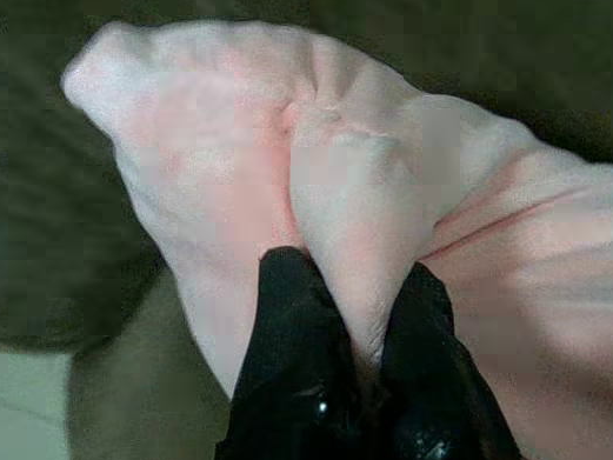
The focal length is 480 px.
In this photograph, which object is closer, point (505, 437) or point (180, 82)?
point (505, 437)

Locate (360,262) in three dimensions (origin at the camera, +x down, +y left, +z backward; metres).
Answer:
(0.005, -0.007, -0.066)

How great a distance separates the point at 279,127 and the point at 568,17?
189mm

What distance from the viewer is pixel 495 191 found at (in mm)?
140

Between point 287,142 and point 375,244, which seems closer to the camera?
point 375,244

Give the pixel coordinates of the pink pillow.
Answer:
(404, 194)

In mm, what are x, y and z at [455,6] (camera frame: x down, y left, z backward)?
(-124, -83, -266)

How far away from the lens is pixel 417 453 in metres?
0.06

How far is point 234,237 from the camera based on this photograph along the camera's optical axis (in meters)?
0.11

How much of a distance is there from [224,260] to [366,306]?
56 mm

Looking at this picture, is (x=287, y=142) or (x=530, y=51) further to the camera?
(x=530, y=51)

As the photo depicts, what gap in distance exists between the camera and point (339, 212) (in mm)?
72

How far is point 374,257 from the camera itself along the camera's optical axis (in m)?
0.07

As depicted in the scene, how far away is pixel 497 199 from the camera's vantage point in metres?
0.14

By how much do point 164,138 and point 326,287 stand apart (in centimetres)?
7.9

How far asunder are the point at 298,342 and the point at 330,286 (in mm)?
10

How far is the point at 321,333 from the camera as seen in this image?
0.06 m

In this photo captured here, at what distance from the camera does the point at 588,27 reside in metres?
0.22
